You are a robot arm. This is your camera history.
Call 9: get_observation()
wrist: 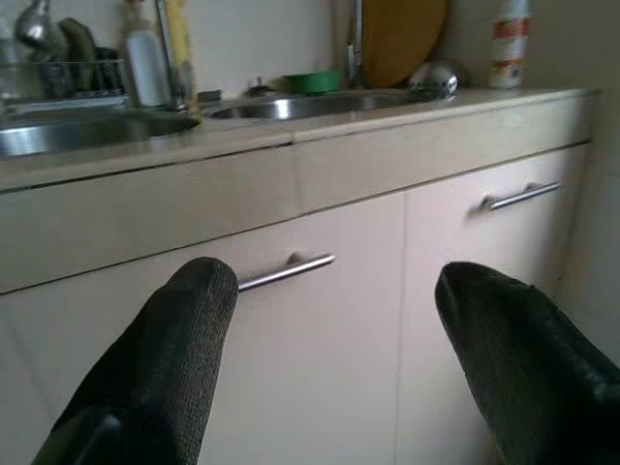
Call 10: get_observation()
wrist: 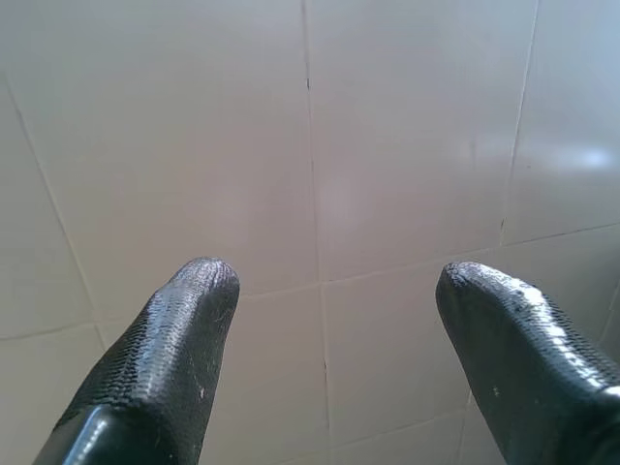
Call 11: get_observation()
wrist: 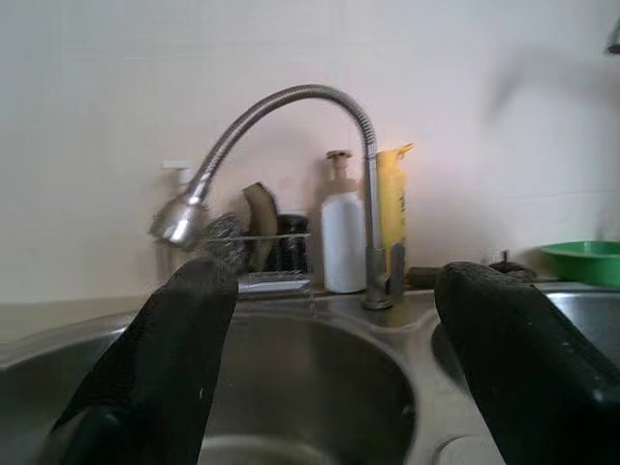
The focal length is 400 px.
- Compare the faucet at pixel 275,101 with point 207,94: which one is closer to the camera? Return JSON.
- {"result": "faucet at pixel 275,101"}
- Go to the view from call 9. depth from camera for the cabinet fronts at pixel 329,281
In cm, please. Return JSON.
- {"result_cm": 43.4}
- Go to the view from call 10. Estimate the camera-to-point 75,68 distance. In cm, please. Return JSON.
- {"result_cm": 25.1}
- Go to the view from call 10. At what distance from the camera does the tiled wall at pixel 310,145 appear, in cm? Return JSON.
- {"result_cm": 31.0}
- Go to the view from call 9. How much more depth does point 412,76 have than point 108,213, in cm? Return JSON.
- {"result_cm": 48.3}
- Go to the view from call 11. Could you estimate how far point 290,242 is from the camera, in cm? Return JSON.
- {"result_cm": 50.5}
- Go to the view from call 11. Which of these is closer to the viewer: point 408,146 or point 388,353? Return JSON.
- {"result": "point 388,353"}
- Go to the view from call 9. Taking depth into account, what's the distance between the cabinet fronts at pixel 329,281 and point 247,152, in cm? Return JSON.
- {"result_cm": 17.5}
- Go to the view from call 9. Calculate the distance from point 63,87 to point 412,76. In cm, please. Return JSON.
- {"result_cm": 63.2}
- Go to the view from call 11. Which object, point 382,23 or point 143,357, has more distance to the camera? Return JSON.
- {"result": "point 382,23"}
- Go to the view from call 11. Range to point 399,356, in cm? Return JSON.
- {"result_cm": 34.2}
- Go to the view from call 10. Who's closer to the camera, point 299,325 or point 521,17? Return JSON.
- {"result": "point 521,17"}
